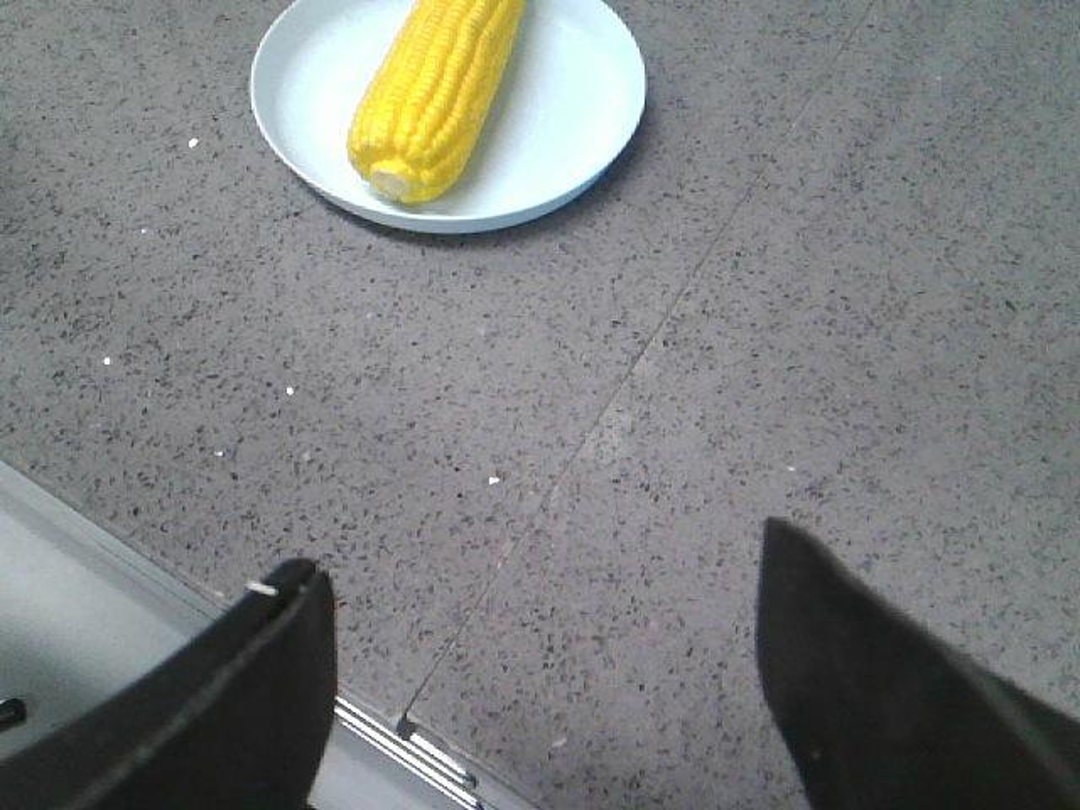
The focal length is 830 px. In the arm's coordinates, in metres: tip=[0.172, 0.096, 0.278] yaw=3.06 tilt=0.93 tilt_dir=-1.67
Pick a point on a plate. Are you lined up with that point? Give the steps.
Plate: at (567, 108)
Spot straight below the gripper: (543, 785)
Offset right in the image ≈ 0.017 m
Offset up in the image ≈ 0.299 m
Image right, in the arm's axes = (cos(yaw), sin(yaw)) = (cos(3.06), sin(3.06)) = (-0.997, 0.082)
Image up, in the arm's axes = (-sin(yaw), cos(yaw)) = (-0.082, -0.997)
Move = offset right × image right + offset up × image up = 0.017 × (-0.997, 0.082) + 0.299 × (-0.082, -0.997) = (-0.041, -0.297) m
Goal = tip + move = (0.172, 0.096) + (-0.041, -0.297) = (0.131, -0.201) m
Distance to move = √((-0.041)² + (-0.297)²) = 0.300 m
Lined up (within 0.02 m)? 0.300 ≥ 0.02, so no
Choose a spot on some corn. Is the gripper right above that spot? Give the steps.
Corn: at (422, 113)
Spot straight below the gripper: (543, 785)
Offset right in the image ≈ -0.046 m
Offset up in the image ≈ 0.244 m
Image right, in the arm's axes = (cos(yaw), sin(yaw)) = (cos(3.06), sin(3.06)) = (-0.997, 0.082)
Image up, in the arm's axes = (-sin(yaw), cos(yaw)) = (-0.082, -0.997)
Move = offset right × image right + offset up × image up = -0.046 × (-0.997, 0.082) + 0.244 × (-0.082, -0.997) = (0.026, -0.247) m
Goal = tip + move = (0.172, 0.096) + (0.026, -0.247) = (0.198, -0.151) m
Distance to move = √(0.026² + (-0.247)²) = 0.248 m
Lined up (within 0.02 m)? 0.248 ≥ 0.02, so no
